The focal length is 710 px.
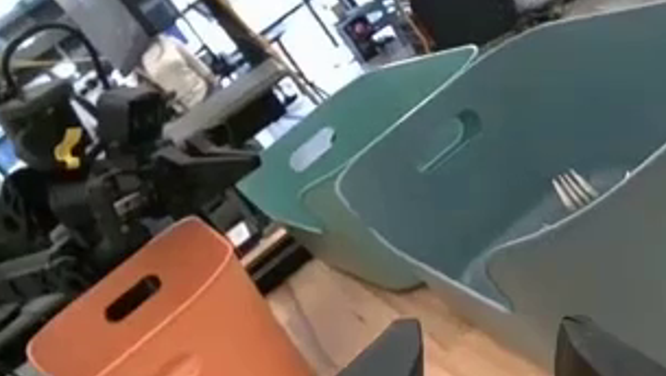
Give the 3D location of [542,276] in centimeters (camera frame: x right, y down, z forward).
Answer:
(7.5, 3.1, 24.1)

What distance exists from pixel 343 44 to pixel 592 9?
197.2 centimetres

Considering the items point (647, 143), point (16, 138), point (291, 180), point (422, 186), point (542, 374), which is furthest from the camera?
point (291, 180)

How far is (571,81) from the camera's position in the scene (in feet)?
1.504

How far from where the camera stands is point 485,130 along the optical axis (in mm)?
486

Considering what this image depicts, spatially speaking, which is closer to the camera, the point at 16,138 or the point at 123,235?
the point at 123,235

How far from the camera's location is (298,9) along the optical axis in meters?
5.242

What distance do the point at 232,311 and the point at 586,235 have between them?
286mm

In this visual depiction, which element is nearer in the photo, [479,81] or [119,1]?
[479,81]

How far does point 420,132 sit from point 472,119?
0.131ft

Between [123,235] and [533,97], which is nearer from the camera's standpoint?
[533,97]

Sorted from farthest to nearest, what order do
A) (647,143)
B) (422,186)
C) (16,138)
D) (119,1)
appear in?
(119,1)
(16,138)
(422,186)
(647,143)

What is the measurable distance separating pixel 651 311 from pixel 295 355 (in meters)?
0.313

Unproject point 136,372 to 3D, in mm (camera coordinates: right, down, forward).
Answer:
(-117, 113, 443)

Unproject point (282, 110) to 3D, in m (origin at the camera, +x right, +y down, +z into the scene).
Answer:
(-0.076, -0.126, 1.187)

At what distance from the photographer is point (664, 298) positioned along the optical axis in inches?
9.60

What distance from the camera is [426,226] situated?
0.473 m

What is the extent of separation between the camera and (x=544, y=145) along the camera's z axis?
0.489 meters

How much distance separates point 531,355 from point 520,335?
0.102 ft

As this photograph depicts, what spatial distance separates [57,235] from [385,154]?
38.0 cm

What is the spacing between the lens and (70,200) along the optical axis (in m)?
0.640

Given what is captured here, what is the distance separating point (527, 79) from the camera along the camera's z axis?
1.569 ft

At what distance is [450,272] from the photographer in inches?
18.75
